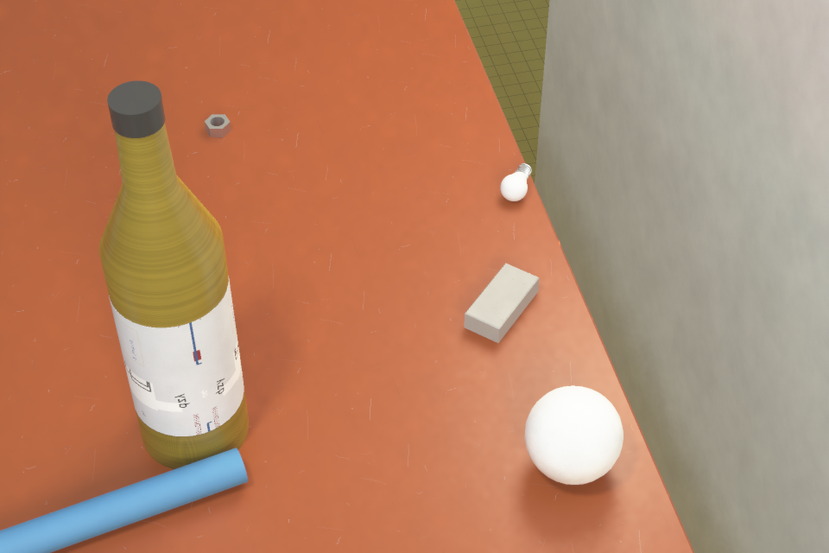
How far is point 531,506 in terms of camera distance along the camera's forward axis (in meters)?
0.962

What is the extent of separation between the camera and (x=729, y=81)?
125.6 cm

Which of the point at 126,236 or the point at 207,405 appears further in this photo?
the point at 207,405

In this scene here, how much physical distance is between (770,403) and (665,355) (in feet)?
0.897

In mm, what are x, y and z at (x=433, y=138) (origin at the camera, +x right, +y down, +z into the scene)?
(16, -119, 1224)

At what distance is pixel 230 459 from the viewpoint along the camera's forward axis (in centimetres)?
95.8

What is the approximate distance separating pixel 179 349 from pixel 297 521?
15.2cm

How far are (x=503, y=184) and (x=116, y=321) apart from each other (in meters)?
0.384

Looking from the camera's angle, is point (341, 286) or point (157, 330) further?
point (341, 286)

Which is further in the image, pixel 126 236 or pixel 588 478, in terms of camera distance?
pixel 588 478

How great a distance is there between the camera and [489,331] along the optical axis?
1.058m

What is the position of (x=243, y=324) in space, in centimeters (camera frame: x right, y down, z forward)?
(-13.0, 3.6, 107.6)

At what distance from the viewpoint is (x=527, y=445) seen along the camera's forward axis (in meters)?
0.956

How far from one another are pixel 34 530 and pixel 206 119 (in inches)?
17.13

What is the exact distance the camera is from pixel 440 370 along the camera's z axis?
1.045 metres

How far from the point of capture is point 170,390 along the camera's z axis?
0.918 m

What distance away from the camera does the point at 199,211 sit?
85.5cm
